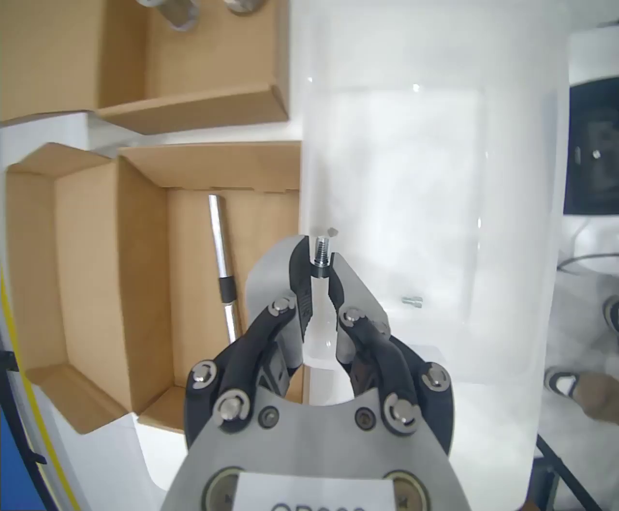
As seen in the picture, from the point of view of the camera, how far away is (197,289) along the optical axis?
0.326 metres

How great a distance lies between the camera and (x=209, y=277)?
32.0 centimetres

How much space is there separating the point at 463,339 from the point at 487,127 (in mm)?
246

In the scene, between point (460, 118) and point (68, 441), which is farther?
point (68, 441)

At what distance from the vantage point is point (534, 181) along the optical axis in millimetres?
238

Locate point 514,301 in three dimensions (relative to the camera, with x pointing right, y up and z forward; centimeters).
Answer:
(25.3, -5.2, 26.3)

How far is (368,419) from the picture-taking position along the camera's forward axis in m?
0.063

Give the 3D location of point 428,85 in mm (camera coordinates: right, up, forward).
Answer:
(141, 194, 248)

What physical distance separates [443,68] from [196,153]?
28.8 cm

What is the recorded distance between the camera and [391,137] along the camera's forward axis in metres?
0.261

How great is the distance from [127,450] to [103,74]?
181.7cm

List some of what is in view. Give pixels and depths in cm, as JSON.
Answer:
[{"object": "small bolt", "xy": [319, 252], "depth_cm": 12.7}]

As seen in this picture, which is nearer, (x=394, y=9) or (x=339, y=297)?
(x=339, y=297)

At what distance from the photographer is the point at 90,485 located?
1.404 m

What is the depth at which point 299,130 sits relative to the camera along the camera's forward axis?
0.276m

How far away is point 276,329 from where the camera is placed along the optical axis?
0.290 feet

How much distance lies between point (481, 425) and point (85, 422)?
0.503 m
